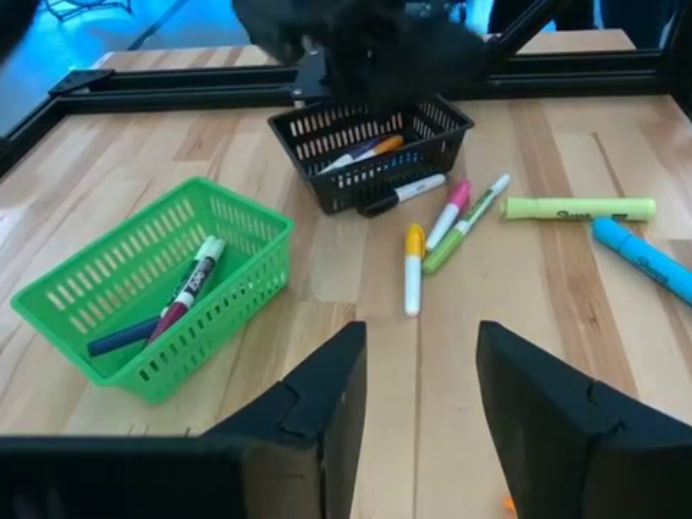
Measured from the camera, the farther of pixel column 218, row 101 and the green basket at column 105, row 312 is pixel column 218, row 101.
The estimated depth of pixel column 110, row 303 from the camera is 35.4 cm.
Relative to the camera, pixel column 456, row 451 sits at a depth of 25.7 cm.
From the lens, pixel column 300, row 411 is about 6.4 cm away.
Pixel column 475, row 39 lies at roughly 27.0 cm from the camera.
As for pixel column 307, row 214 and pixel column 515, row 327, the farther away is pixel column 307, row 214.
